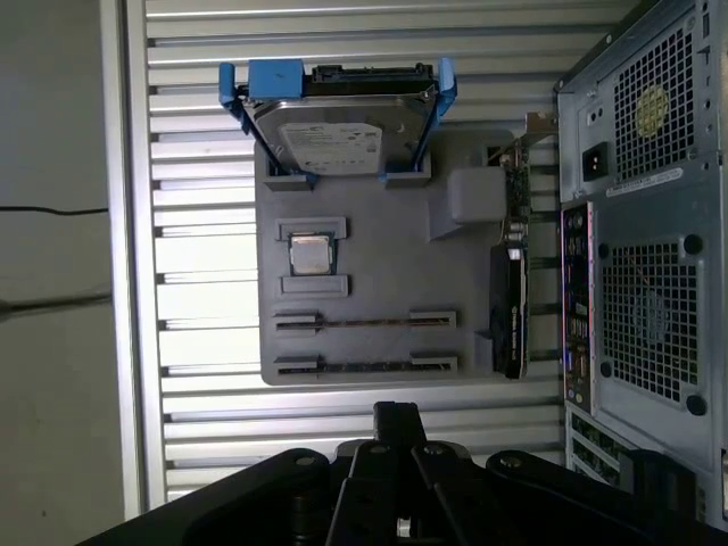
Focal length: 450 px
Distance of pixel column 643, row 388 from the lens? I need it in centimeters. 26.9cm
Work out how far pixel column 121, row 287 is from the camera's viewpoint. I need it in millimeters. 374mm
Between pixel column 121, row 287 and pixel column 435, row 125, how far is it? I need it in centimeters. 28.6cm
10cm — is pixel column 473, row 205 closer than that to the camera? nope
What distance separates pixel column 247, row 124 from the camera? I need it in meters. 0.248m
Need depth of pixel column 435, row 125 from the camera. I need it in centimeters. 26.3cm
